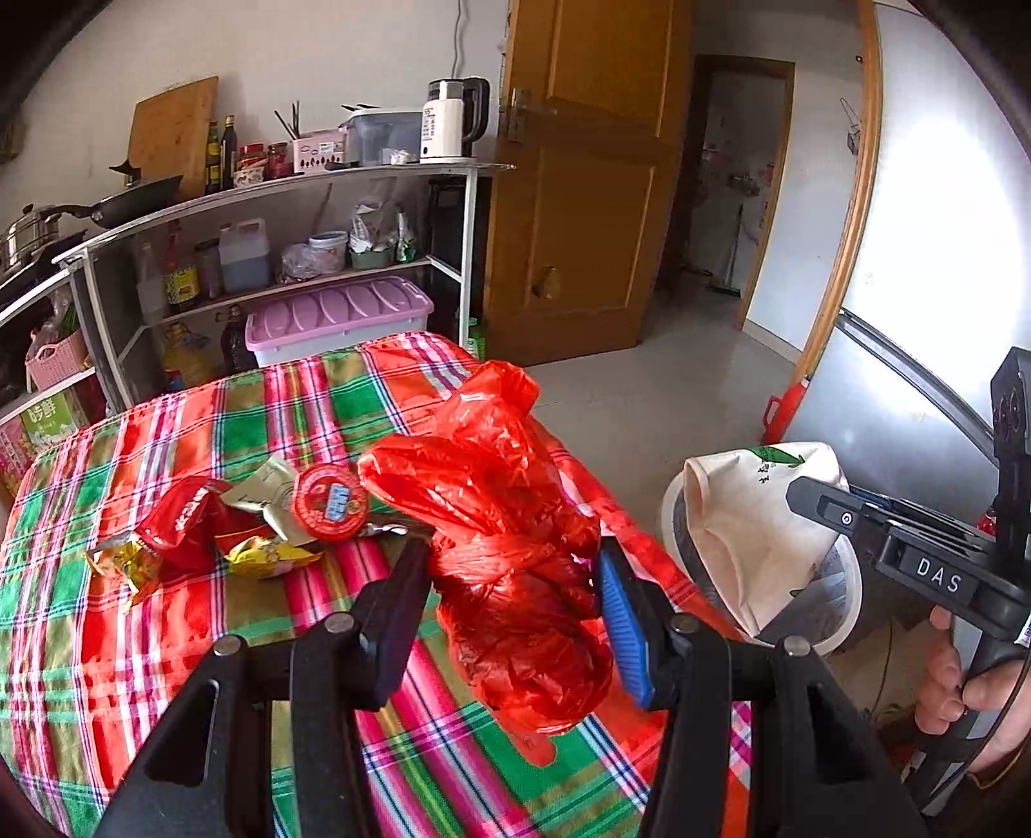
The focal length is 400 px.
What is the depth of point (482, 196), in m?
1.058
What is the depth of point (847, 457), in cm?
55.7
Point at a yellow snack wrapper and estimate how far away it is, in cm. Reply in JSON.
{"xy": [263, 557], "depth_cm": 18.0}
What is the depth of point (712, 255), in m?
2.886
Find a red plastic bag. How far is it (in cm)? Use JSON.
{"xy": [510, 571], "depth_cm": 9.6}
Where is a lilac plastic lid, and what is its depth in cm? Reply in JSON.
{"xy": [338, 309], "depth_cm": 98.7}
